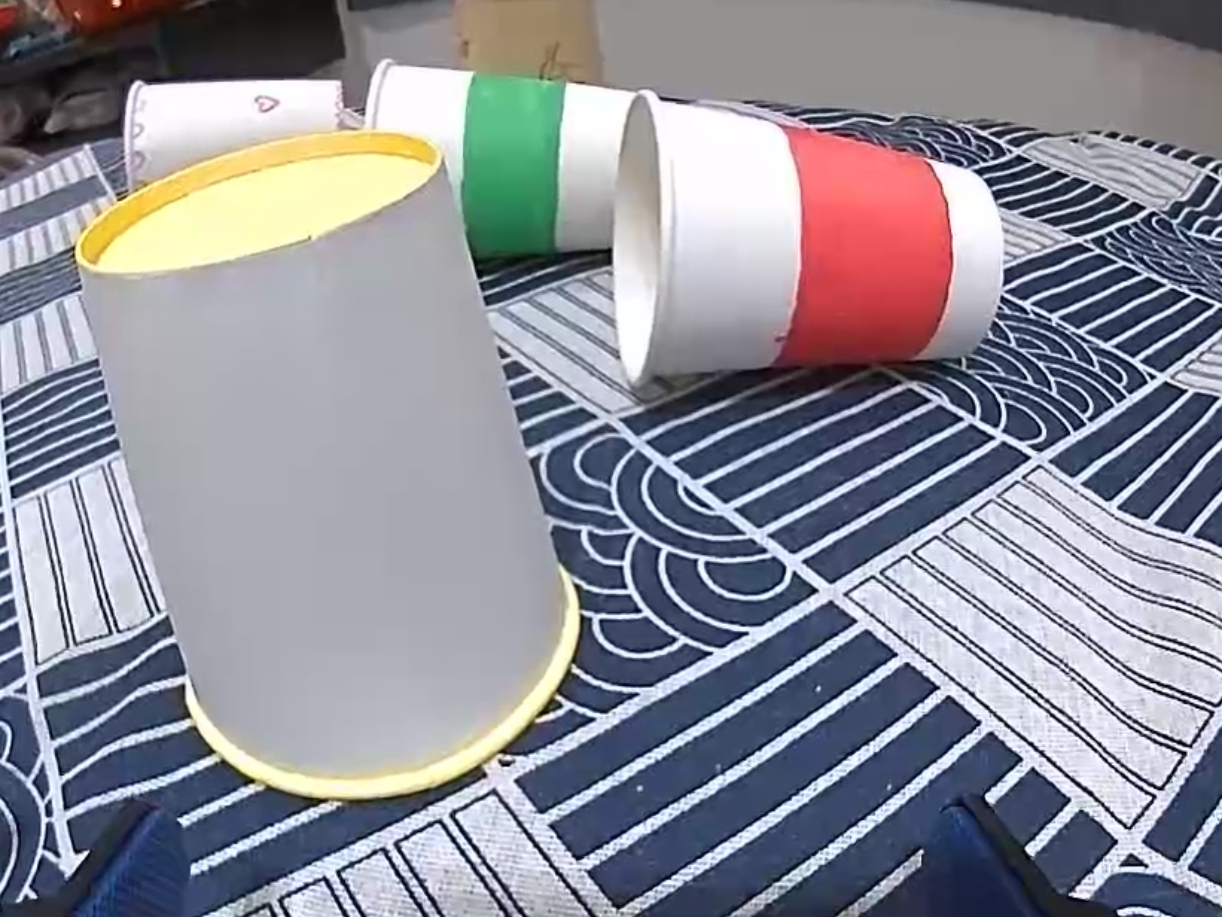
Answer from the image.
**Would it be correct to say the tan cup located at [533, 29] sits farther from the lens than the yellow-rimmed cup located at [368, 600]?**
yes

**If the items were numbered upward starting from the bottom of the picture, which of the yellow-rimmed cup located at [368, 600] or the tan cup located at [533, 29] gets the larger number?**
the tan cup

